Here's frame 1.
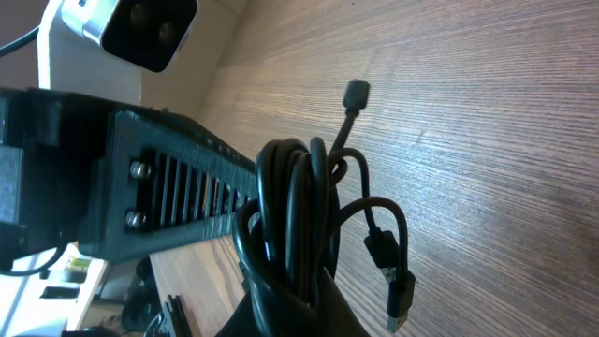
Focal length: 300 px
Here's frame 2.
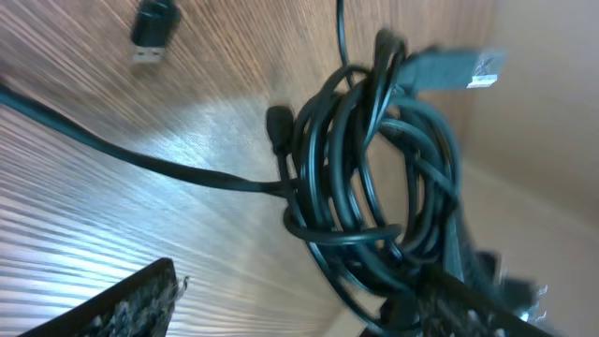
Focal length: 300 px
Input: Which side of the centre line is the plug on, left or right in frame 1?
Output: Right.
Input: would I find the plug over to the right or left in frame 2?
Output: Left.
